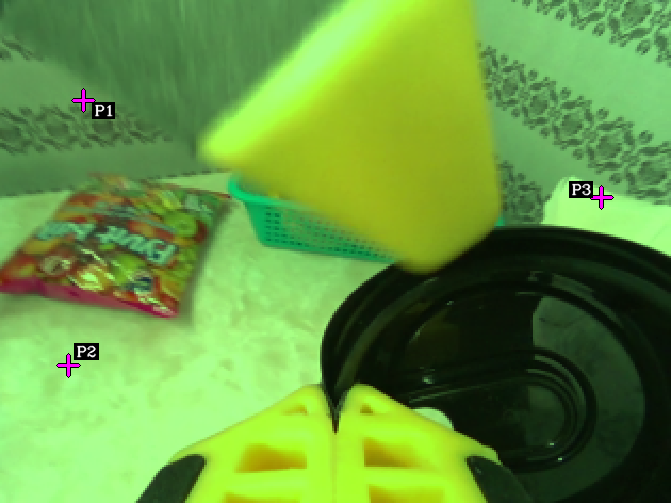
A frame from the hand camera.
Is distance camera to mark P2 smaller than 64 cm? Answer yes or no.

yes

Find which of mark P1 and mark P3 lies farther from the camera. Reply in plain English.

Measured from the camera, the farther of mark P1 and mark P3 is mark P1.

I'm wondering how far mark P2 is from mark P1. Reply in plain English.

As the crow flies, mark P1 to mark P2 is 38.9 cm.

